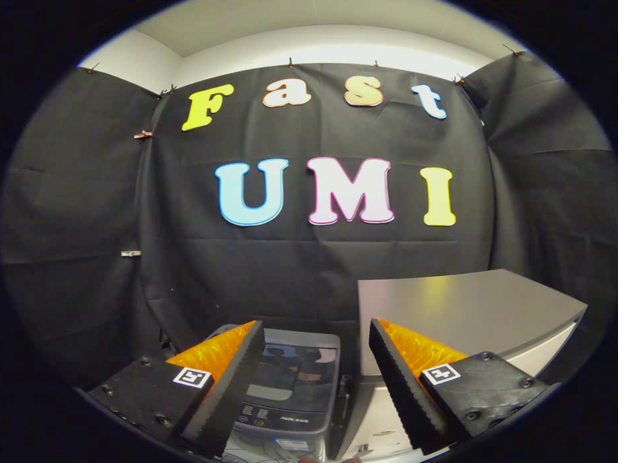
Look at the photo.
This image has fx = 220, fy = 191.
How far is the point at (394, 247) from where the picture was taken? Round it. Reply in plain English. -> It's roughly 83 centimetres from the lens.
How far is the point at (227, 287) from where the picture was taken? Round it. Reply in plain English. -> Its depth is about 87 centimetres.
distance from camera to the point at (294, 327)? Round it. Reply in plain English. -> It's roughly 84 centimetres from the lens.
What's the as-the-crow-flies distance from the point at (266, 233) to the point at (487, 150)? Round it. Reply in plain English. -> Straight line: 116 centimetres.
Distance of the point at (266, 233) from the lens? Round it. Reply in plain English. -> Somewhere near 86 centimetres.
